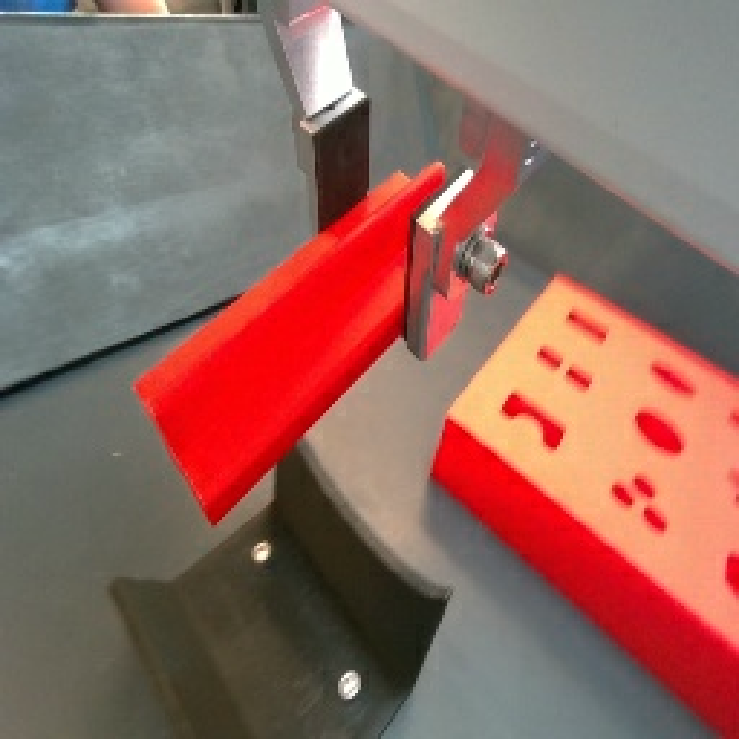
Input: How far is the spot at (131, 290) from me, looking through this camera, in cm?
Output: About 36.6 centimetres.
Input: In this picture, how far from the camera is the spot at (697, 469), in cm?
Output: About 31.4 centimetres.
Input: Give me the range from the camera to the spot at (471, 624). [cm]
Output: About 27.1 centimetres.
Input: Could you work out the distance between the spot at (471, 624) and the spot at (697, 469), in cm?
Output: About 18.6 centimetres.
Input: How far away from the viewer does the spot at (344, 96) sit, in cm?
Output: About 14.2 centimetres.
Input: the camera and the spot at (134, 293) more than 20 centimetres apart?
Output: Yep.
